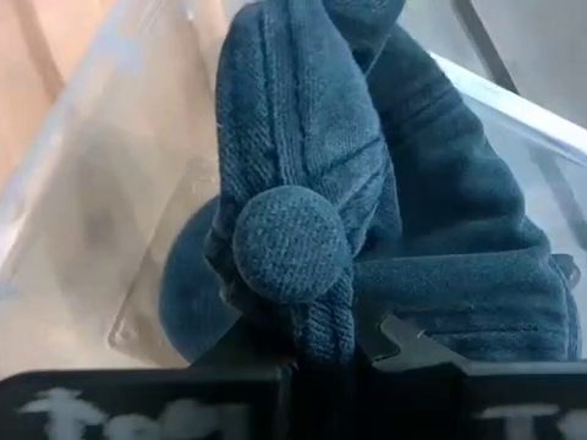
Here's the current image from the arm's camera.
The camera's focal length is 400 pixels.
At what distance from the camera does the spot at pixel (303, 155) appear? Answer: About 79 millimetres.
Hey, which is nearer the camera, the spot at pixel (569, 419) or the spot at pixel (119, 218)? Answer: The spot at pixel (569, 419).
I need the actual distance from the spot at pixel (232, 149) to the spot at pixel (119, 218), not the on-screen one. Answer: About 210 millimetres.
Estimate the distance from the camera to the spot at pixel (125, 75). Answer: About 280 millimetres.
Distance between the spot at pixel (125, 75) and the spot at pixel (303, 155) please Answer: About 254 millimetres.
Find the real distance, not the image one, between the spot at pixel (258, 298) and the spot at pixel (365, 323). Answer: About 20 millimetres.
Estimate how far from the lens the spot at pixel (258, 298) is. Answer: About 71 millimetres.
